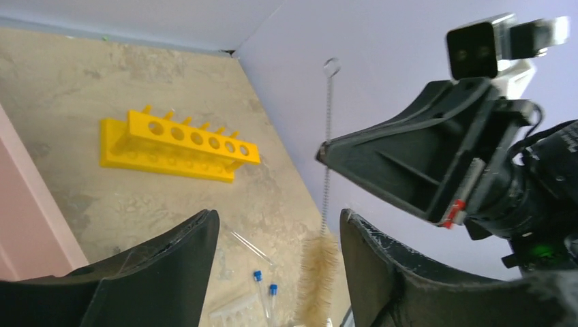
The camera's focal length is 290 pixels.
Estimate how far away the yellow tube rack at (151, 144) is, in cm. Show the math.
True size: about 24.7 cm
Edges: (101, 133), (258, 152)
Size in pixels = sqrt((258 - 101)^2 + (152 - 133)^2) = 158 px
Distance = focal length * true size / size in pixels = 290 * 24.7 / 158 = 45.3 cm
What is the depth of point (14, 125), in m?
0.35
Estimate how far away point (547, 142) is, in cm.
21.7
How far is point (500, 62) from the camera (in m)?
0.21
